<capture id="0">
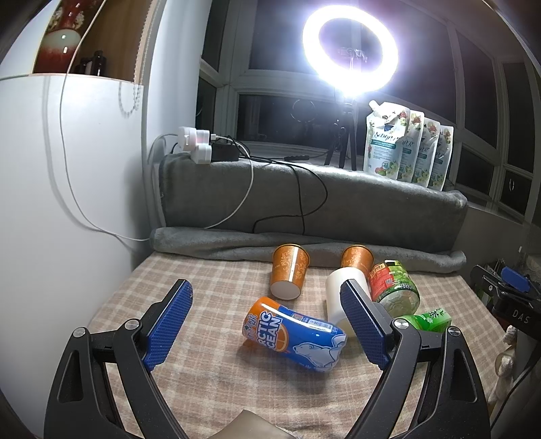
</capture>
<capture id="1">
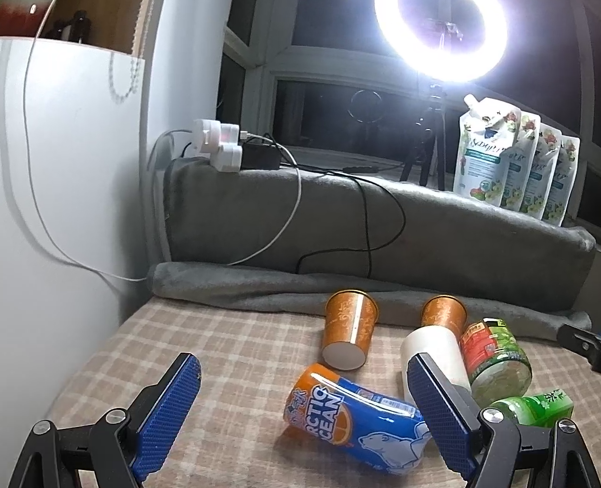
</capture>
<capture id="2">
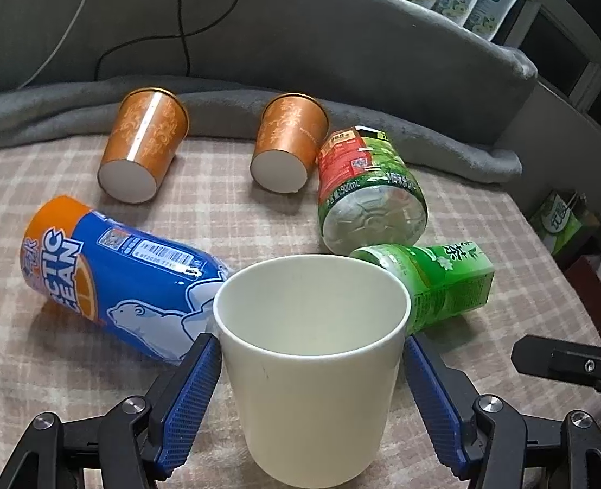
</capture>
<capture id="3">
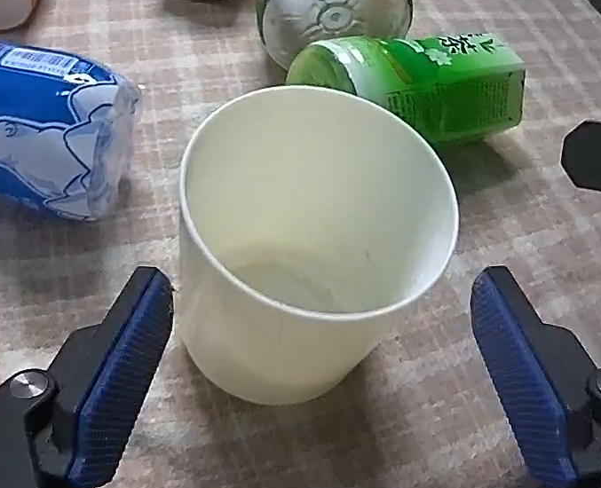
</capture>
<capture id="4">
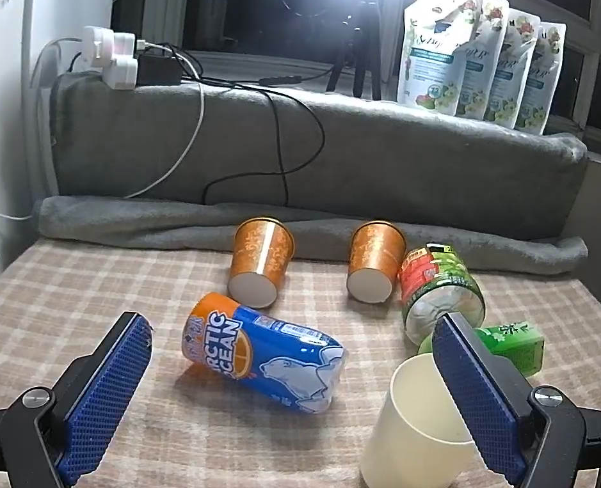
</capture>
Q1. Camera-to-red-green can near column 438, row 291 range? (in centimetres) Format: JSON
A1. {"result_cm": 34.3}

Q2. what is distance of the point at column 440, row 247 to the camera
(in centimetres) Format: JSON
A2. {"result_cm": 41.5}

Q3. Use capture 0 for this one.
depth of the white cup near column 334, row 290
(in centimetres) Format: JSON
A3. {"result_cm": 28.9}

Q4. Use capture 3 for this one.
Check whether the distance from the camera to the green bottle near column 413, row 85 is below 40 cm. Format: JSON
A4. {"result": true}

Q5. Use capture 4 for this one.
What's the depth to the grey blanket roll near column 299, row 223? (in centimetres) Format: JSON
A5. {"result_cm": 49.0}

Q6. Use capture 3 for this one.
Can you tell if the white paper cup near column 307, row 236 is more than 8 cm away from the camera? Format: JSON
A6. {"result": true}

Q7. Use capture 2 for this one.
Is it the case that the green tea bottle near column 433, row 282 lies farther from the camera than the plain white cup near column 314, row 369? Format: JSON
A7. {"result": true}

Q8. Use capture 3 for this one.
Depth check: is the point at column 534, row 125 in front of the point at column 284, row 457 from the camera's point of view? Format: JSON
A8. {"result": false}

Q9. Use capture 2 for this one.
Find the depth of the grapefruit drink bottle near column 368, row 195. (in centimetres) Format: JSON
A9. {"result_cm": 21.8}

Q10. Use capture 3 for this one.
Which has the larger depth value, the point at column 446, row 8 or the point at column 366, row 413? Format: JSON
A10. {"result": "point at column 446, row 8"}

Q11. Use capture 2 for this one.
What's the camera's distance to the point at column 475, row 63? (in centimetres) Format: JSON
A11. {"result_cm": 35.2}

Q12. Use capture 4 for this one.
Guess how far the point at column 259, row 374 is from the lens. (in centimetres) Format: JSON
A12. {"result_cm": 27.8}

